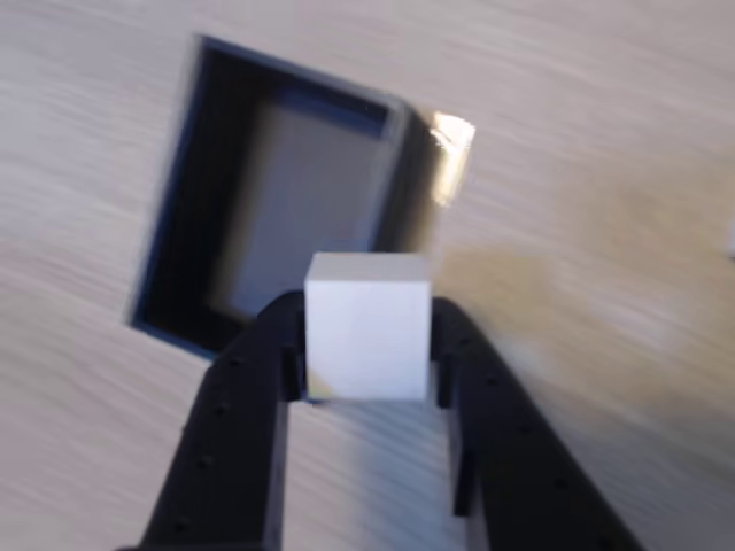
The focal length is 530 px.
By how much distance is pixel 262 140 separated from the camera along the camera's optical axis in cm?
16.4

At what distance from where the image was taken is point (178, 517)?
6.3 centimetres

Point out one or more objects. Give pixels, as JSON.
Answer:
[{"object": "cube", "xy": [368, 328]}]

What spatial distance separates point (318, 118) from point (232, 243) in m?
0.05

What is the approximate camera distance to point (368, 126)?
0.523 ft

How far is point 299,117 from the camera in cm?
16.2

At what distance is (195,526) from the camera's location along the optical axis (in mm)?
62

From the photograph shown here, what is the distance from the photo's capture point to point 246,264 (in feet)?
0.56

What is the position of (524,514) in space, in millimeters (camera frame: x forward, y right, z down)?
(64, 24, 36)

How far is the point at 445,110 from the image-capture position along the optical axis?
160 mm

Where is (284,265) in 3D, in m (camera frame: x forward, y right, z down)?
(0.168, -0.023, 0.002)

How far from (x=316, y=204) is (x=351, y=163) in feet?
0.06

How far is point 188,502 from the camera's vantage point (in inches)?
2.59

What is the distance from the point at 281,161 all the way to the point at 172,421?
0.364 feet
